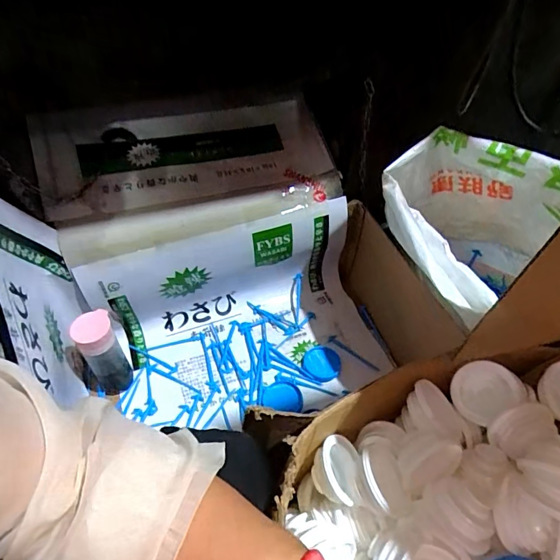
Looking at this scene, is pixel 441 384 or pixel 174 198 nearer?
pixel 441 384

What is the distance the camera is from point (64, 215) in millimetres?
682

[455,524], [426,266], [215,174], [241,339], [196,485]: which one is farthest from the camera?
[241,339]

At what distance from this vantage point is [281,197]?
0.827m

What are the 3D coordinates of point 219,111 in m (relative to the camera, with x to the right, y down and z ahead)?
(-0.116, -0.323, 0.789)

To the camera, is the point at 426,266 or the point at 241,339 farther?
the point at 241,339

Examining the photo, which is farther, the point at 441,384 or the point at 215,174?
the point at 215,174

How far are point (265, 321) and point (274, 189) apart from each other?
0.982 ft

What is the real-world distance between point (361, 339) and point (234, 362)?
288 mm

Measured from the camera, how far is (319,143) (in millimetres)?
906

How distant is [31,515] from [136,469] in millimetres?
62

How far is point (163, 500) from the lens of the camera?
0.880 ft

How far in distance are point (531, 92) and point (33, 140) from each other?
0.981 m

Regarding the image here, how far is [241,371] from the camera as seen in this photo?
2.831 ft

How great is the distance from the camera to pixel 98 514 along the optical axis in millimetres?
260

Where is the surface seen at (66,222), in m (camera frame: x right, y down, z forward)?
(-0.359, -0.096, 0.689)

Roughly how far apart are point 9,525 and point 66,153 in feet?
1.938

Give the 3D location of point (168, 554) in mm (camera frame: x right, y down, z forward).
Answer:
(-69, 170, 255)

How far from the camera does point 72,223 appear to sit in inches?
27.26

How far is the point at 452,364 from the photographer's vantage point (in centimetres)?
50.6

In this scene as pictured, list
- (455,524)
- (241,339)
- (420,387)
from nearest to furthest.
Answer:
1. (455,524)
2. (420,387)
3. (241,339)

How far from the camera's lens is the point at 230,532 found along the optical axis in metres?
0.258

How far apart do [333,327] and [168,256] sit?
418mm
